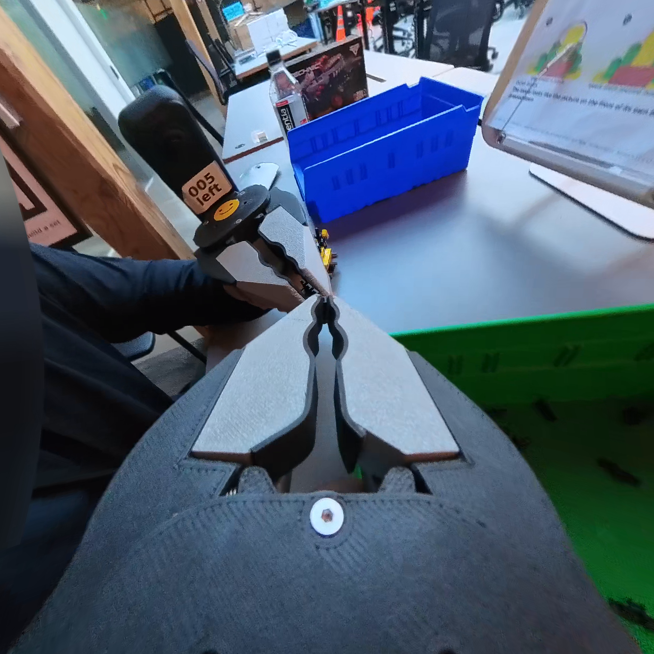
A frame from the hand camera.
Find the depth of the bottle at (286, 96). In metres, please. I'd estimate 0.598 m.
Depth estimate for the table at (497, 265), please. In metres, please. Approximately 0.336 m.
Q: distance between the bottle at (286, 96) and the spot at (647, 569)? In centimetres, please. Somewhere around 82.1 cm.
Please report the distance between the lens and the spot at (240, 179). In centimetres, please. Depth: 70.3 cm.
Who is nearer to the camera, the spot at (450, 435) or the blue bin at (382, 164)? I'd say the spot at (450, 435).
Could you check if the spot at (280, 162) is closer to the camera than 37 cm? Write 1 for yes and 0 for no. 0
